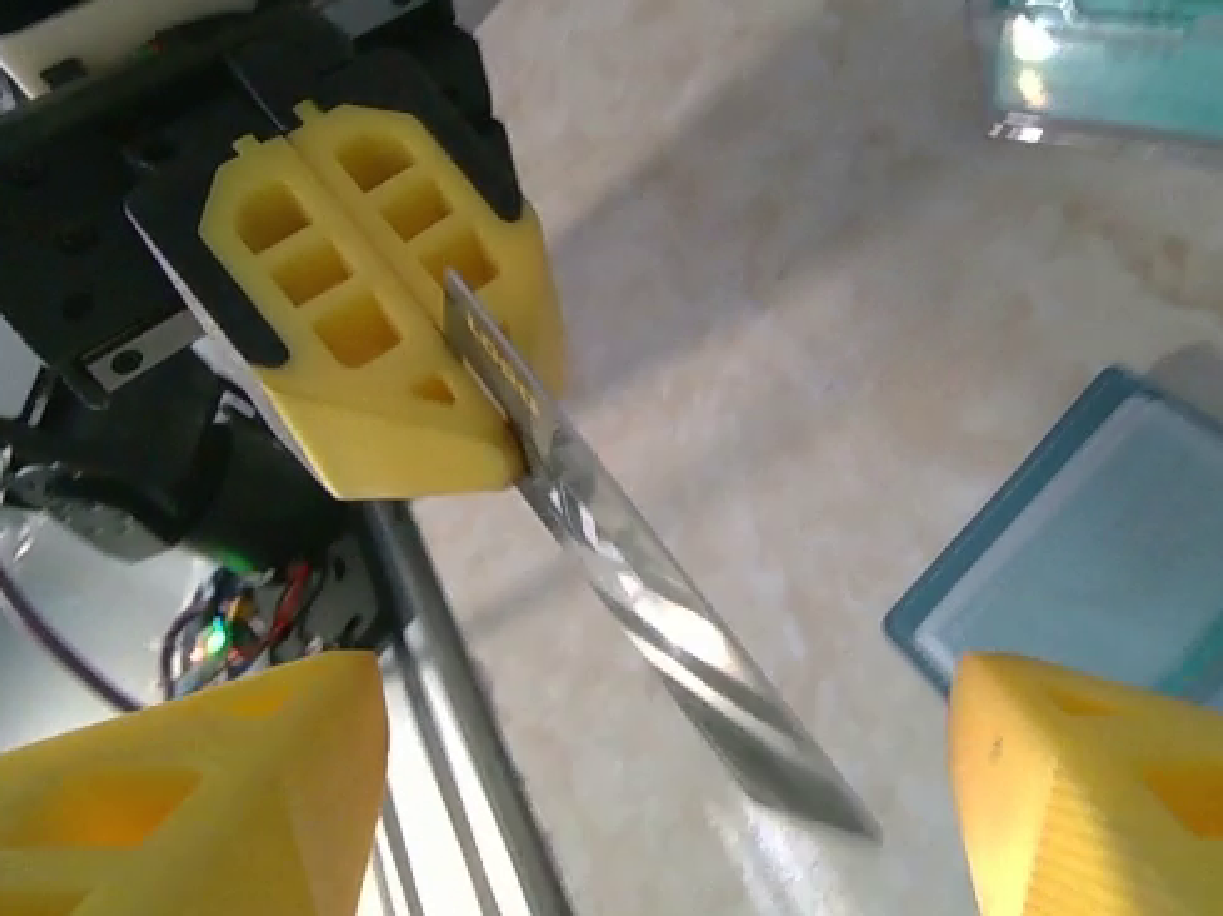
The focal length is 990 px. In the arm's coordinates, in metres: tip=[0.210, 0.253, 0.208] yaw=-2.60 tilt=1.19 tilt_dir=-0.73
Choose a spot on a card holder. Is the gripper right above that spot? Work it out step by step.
Card holder: pixel (1189, 559)
Going straight down, the gripper lands at: (1177, 909)
Offset right in the image ≈ 0.028 m
Offset up in the image ≈ 0.073 m
Image right, in the arm's axes = (cos(yaw), sin(yaw)) = (cos(-2.60), sin(-2.60)) = (-0.857, -0.516)
Image up, in the arm's axes = (-sin(yaw), cos(yaw)) = (0.516, -0.857)
Move = offset right × image right + offset up × image up = 0.028 × (-0.857, -0.516) + 0.073 × (0.516, -0.857) = (0.014, -0.077) m
Target = tip + move = (0.210, 0.253) + (0.014, -0.077) = (0.224, 0.176) m
Distance to move = √(0.014² + (-0.077)²) = 0.078 m
Lined up (within 0.02 m)? 0.078 ≥ 0.02, so no
